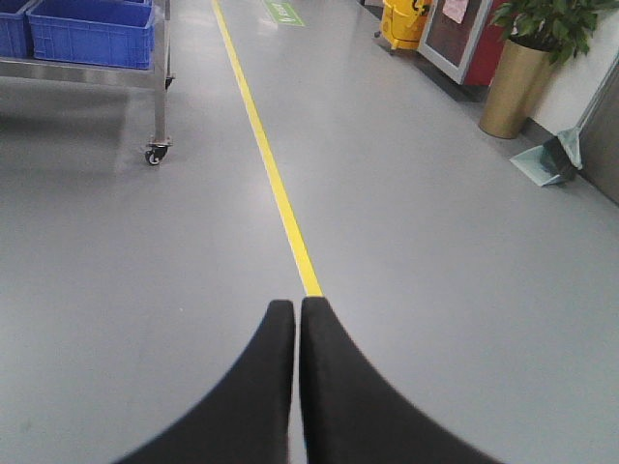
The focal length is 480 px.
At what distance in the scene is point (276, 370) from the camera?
0.08 m

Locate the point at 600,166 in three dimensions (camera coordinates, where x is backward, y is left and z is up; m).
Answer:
(-2.466, -1.548, 0.227)

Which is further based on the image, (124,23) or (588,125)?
(588,125)

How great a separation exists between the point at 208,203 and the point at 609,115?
6.680 feet

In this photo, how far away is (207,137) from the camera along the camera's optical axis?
227.0 centimetres

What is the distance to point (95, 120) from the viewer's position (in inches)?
87.77

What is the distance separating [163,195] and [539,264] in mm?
1488

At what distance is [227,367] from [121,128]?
138.1cm

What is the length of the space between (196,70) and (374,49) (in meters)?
1.65

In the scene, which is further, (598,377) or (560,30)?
(560,30)

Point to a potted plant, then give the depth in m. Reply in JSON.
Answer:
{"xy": [522, 68], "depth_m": 2.614}

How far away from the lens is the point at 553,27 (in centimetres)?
240.7

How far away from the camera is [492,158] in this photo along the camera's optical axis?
261.5 centimetres

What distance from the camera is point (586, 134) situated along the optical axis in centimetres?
253.5

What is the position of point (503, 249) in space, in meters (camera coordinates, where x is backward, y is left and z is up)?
(-1.923, -0.823, -0.156)

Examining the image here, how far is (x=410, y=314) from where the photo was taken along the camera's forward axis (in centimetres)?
154.0

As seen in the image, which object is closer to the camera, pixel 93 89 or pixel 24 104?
pixel 24 104

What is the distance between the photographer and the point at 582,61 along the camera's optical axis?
8.173 feet
